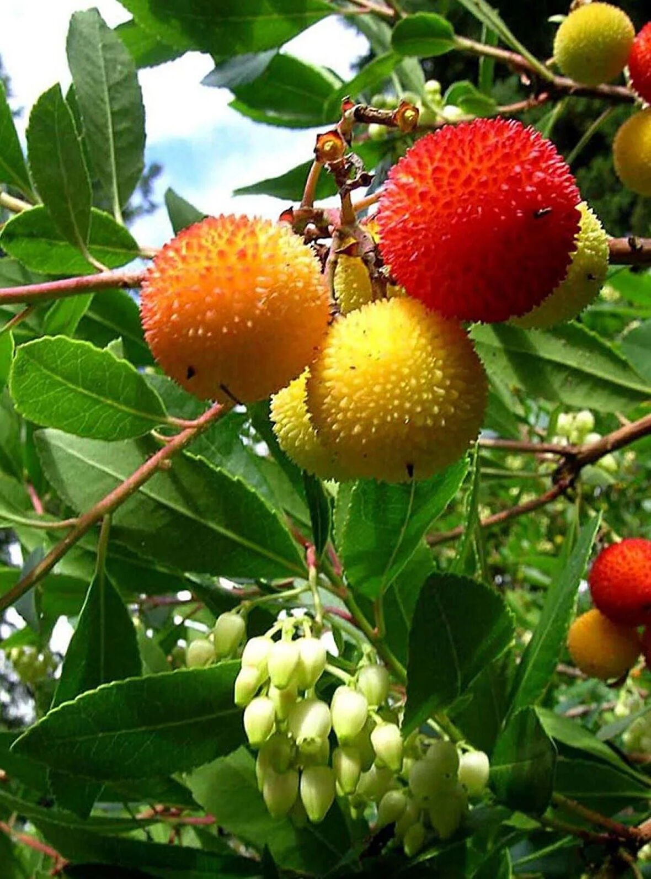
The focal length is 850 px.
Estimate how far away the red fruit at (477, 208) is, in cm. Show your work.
Edge pixels: (375, 217), (580, 217)
Actual size ≈ 2.1 cm
Apparent size = 580 − 375 = 205 px
Distance = focal length × actual size ÷ apparent size = 850 × 2.1 ÷ 205 = 8.7 cm
